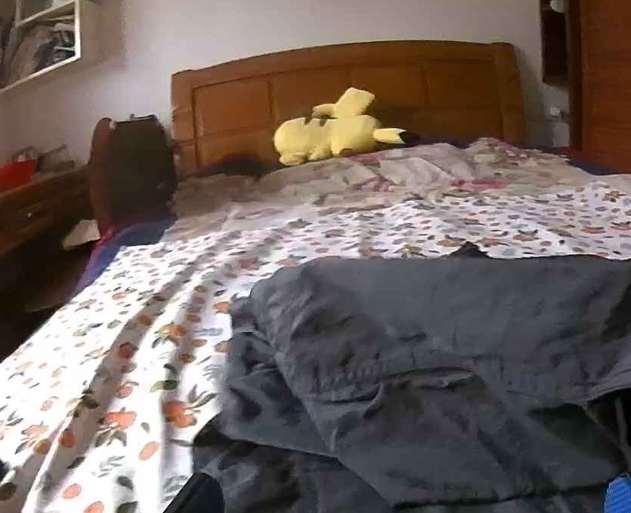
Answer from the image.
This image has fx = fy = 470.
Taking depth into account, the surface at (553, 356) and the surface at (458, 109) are 1.86 meters apart.
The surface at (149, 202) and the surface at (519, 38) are 1.72 meters apart.
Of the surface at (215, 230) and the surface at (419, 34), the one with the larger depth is the surface at (419, 34).
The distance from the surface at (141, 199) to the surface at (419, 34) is 1.33 meters.
